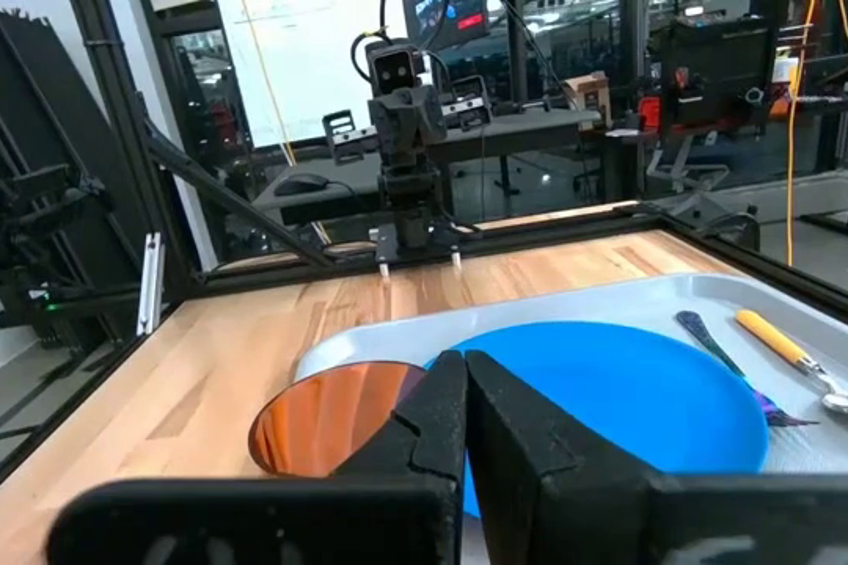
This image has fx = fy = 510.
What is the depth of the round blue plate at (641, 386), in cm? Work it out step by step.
True size ~ 20.9 cm
Edge pixels: (532, 323), (764, 459)
Size in pixels = sqrt((764 - 532)**2 + (459 - 323)**2) = 269 px
Distance = focal length * true size / size in pixels = 510 * 20.9 / 269 = 39.6 cm
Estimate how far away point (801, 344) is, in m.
0.428
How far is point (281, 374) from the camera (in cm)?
51.1
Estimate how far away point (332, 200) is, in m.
1.077
